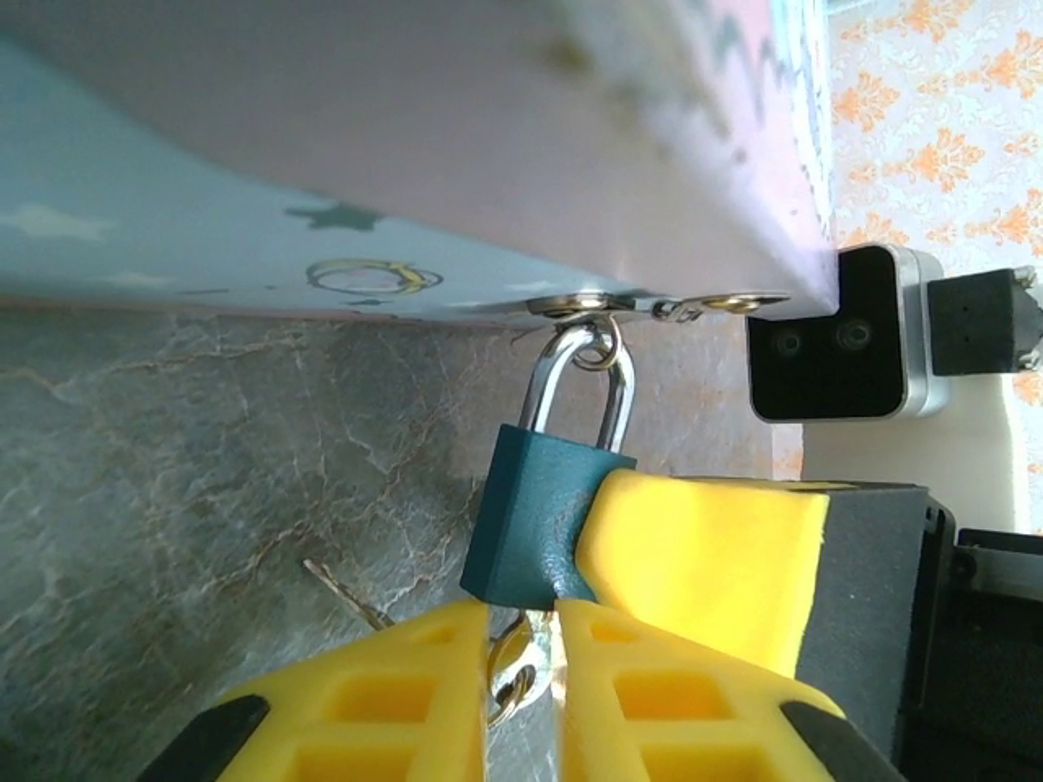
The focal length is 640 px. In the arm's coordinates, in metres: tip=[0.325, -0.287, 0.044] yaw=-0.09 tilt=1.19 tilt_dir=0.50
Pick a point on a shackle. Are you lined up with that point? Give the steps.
Shackle: at (579, 383)
Spot straight below the gripper: (348, 607)
Offset right in the picture: about 0.101 m
Offset up in the picture: about 0.047 m
Picture right, in the arm's axes = (cos(yaw), sin(yaw)) = (cos(-0.09), sin(-0.09)) = (0.996, -0.090)
Picture up, in the arm's axes = (-sin(yaw), cos(yaw)) = (0.090, 0.996)
Move = offset right * picture right + offset up * picture up = 0.101 * (0.996, -0.090) + 0.047 * (0.090, 0.996) = (0.105, 0.038) m
Goal = tip + move = (0.325, -0.287) + (0.105, 0.038) = (0.430, -0.249) m
Distance to move = sqrt(0.105^2 + 0.038^2) = 0.112 m
Lined up (within 0.02 m)? 0.112 >= 0.02, so no
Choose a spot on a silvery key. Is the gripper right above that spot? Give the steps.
Silvery key: at (517, 672)
Spot straight below the gripper: (348, 607)
Offset right in the picture: about 0.005 m
Offset up in the picture: about -0.008 m
Picture right, in the arm's axes = (cos(yaw), sin(yaw)) = (cos(-0.09), sin(-0.09)) = (0.996, -0.090)
Picture up, in the arm's axes = (-sin(yaw), cos(yaw)) = (0.090, 0.996)
Move = offset right * picture right + offset up * picture up = 0.005 * (0.996, -0.090) + (-0.008) * (0.090, 0.996) = (0.004, -0.008) m
Goal = tip + move = (0.325, -0.287) + (0.004, -0.008) = (0.329, -0.295) m
Distance to move = sqrt(0.004^2 + (-0.008)^2) = 0.009 m
Lined up (within 0.02 m)? 0.009 < 0.02, so yes
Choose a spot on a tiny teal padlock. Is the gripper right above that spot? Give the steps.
Tiny teal padlock: at (530, 507)
Spot straight below the gripper: (348, 607)
Offset right in the picture: about -0.007 m, after correcting for the viewing angle (in raw pixels, the point is right of the landing spot)
Offset up in the picture: about 0.018 m
Picture right, in the arm's axes = (cos(yaw), sin(yaw)) = (cos(-0.09), sin(-0.09)) = (0.996, -0.090)
Picture up, in the arm's axes = (-sin(yaw), cos(yaw)) = (0.090, 0.996)
Move = offset right * picture right + offset up * picture up = -0.007 * (0.996, -0.090) + 0.018 * (0.090, 0.996) = (-0.005, 0.019) m
Goal = tip + move = (0.325, -0.287) + (-0.005, 0.019) = (0.320, -0.268) m
Distance to move = sqrt((-0.005)^2 + 0.019^2) = 0.01965 m
Lined up (within 0.02 m)? 0.01965 < 0.02, so yes
